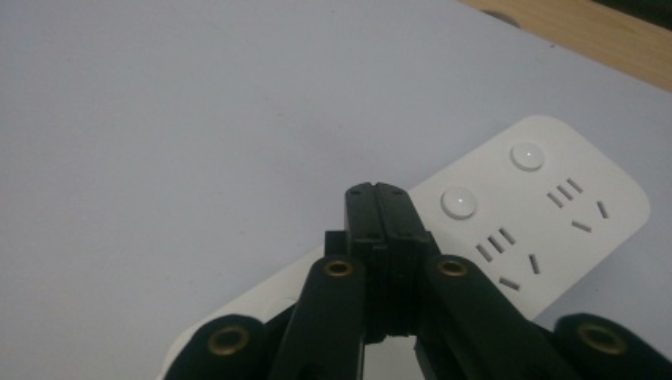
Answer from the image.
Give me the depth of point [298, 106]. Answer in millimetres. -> 207 mm
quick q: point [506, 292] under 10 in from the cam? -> yes
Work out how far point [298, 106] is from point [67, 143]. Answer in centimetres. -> 13.5 cm
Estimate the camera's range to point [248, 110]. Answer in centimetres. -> 20.6 cm
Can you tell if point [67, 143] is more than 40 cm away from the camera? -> no
